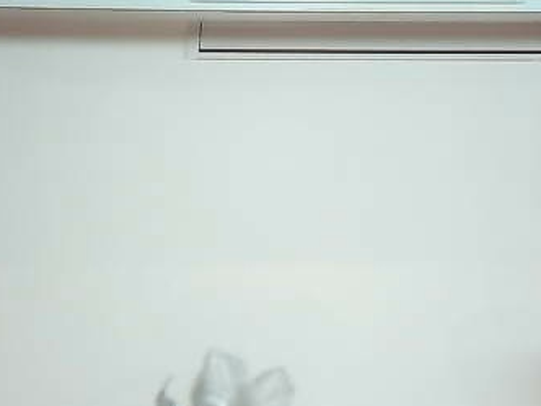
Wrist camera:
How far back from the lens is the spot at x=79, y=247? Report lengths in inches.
16.5 in
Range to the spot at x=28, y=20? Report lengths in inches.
30.1 in
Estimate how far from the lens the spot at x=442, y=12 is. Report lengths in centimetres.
82.7 cm
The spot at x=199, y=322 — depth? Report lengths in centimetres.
36.8 cm
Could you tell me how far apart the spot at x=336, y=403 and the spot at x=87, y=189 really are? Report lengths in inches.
9.0 in
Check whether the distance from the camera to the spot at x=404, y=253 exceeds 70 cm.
No
